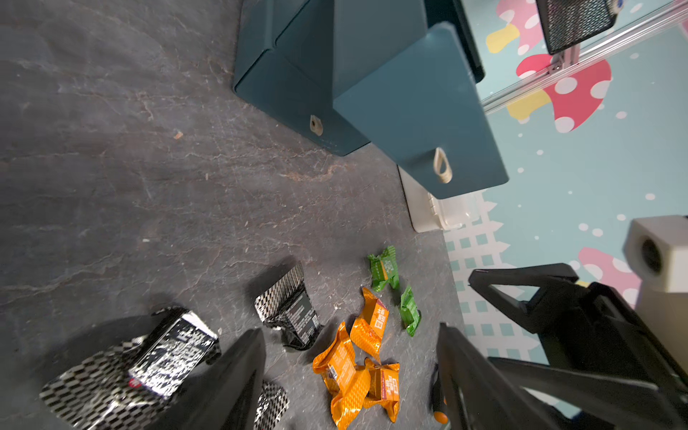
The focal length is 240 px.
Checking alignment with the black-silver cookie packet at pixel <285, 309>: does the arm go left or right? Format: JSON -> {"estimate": "left"}
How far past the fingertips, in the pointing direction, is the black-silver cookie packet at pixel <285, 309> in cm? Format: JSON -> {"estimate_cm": 10.3}
